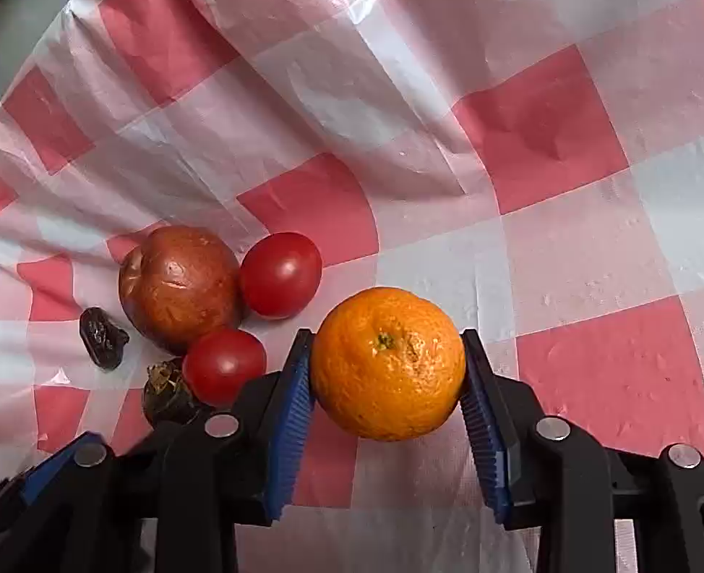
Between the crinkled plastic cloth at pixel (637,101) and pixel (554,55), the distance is 3.7 cm.
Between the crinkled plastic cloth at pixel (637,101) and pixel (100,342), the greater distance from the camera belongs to pixel (100,342).
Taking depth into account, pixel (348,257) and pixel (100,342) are 17.6 cm apart.
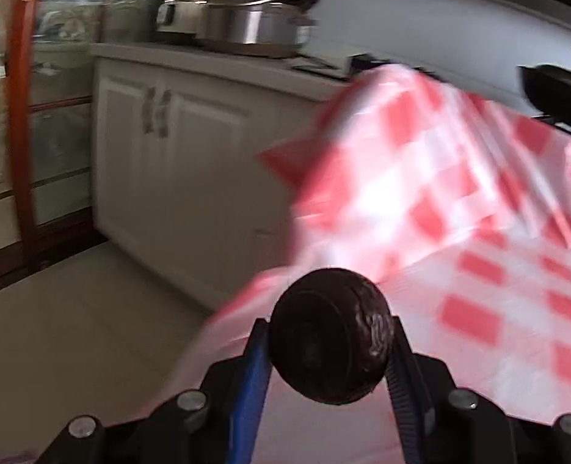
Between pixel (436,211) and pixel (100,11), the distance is 140.5 cm.
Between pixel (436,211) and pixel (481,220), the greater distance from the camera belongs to pixel (481,220).
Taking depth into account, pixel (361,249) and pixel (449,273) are 12.4 cm apart.
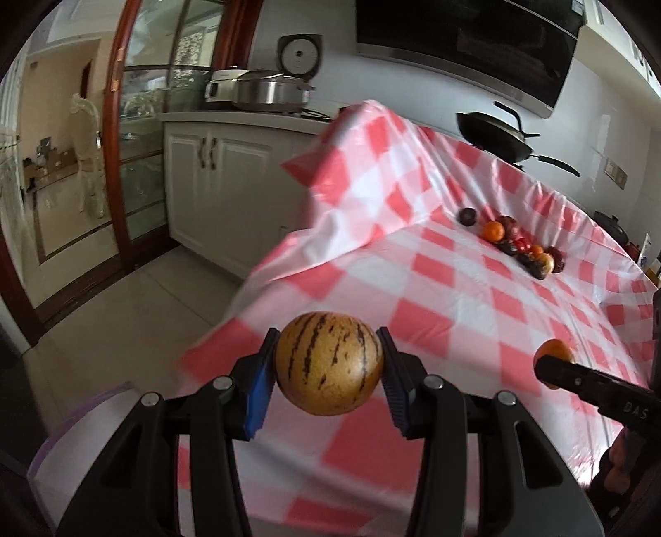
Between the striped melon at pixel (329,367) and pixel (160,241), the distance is 154.1 cm.
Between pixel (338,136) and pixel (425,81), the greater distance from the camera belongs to pixel (425,81).
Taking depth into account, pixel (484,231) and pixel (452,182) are 13.2 cm apart.
